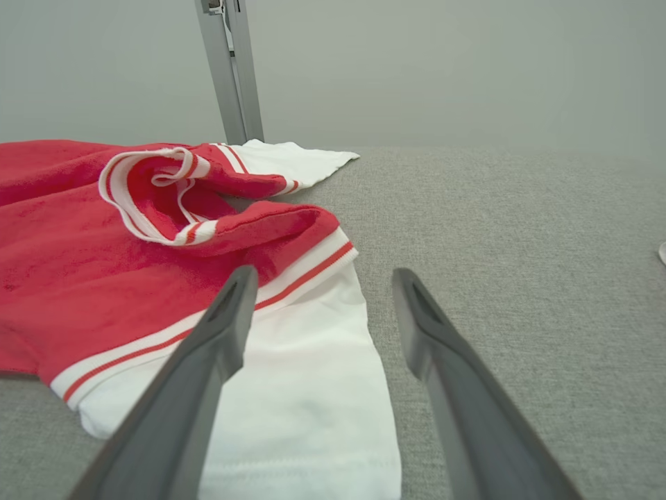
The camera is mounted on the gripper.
Question: How much distance separates the camera from the surface at (554,35) in centimetres? A rough figure will do. Digits only.
Answer: 55

Question: What is the distance between the camera and the surface at (490,212) in centimetres? A rough figure will do. Digits only.
Answer: 26

Question: From the viewpoint of this shot, is the surface at (54,114) under 32 cm away?
Answer: No.

Question: Tell me the distance between the surface at (37,367) and the surface at (534,72). Measure in centimetres. A rough figure will do. Digits only.
Answer: 73

Question: how far away is the surface at (237,182) from the camera in this shot
Measure in centimetres. A rough figure will do. Digits only.
Answer: 23

